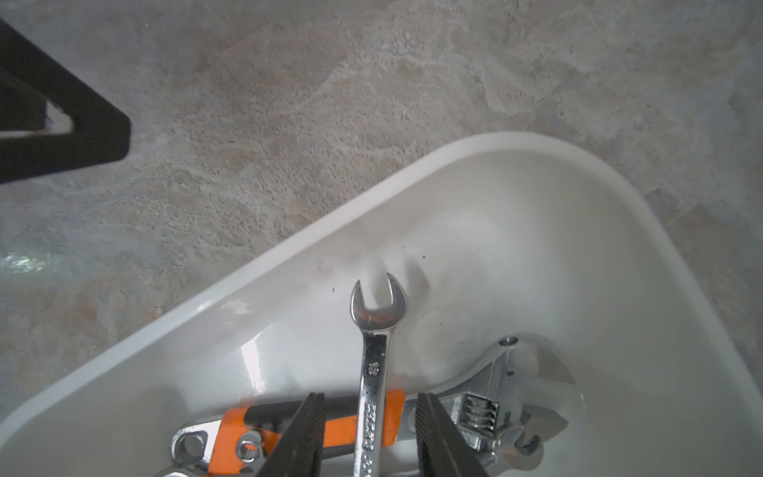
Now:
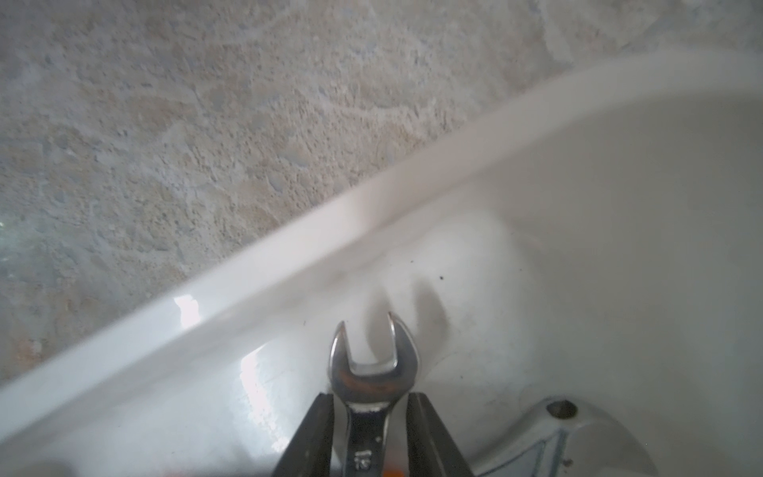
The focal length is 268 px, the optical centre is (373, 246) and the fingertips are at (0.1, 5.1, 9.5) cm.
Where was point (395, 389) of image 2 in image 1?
[392, 319]
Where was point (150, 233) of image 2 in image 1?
[232, 234]
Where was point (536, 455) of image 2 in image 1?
[490, 370]
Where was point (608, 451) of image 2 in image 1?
[538, 366]
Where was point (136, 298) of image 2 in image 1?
[222, 277]
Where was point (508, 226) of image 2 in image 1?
[467, 220]
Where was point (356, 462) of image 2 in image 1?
[370, 370]
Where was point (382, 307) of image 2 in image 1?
[383, 274]
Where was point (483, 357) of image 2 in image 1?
[455, 310]
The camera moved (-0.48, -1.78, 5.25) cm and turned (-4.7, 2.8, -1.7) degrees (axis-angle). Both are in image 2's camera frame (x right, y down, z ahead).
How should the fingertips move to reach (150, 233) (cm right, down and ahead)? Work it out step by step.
In image 1: (232, 234)
Lens distortion: small
Corrected for the turn = (232, 234) rotated by (4.7, -2.8, 1.7) degrees = (214, 207)
Parallax in x = 214 - 150 = 64 px
Pixels from centre = 214 - 373 = -159 px
Depth = (focal length · move right - pixels from centre · move ahead) / parallax = (268 · (-0.48) - (-159) · 5.25) / 64 = (-128.64 - (-834.75)) / 64 = 706.11 / 64 = 11.0 cm
Right of the camera = (x - centre x) · depth / focal length = (150 - 373) · 11.0 / 268 = -9.2 cm
Down from the camera = (y - centre y) · depth / focal length = (233 - 246) · 11.0 / 268 = -0.5 cm
Offset = (right, down, depth) - fingertips = (-9.2, -0.5, 11.0) - (0.1, 5.1, 9.5) = (-9.3, -5.6, 1.5) cm
Between the fingers? no
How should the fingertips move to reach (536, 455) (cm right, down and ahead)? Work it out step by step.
In image 1: (490, 370)
Lens distortion: small
Corrected for the turn = (490, 370) rotated by (4.7, -2.8, 1.7) degrees = (468, 345)
Parallax in y = 345 - 455 = -110 px
Pixels from centre = 345 - 246 = 99 px
Depth = (focal length · move down - pixels from centre · move ahead) / parallax = (268 · (-1.78) - 99 · 5.25) / (-110) = (-477.04 - 519.75) / (-110) = -996.79 / (-110) = 9.1 cm
Right of the camera ≈ 5.5 cm
Down from the camera ≈ 6.6 cm
Offset = (right, down, depth) - fingertips = (5.5, 6.6, 9.1) - (0.1, 5.1, 9.5) = (5.4, 1.5, -0.4) cm
Between the fingers? no
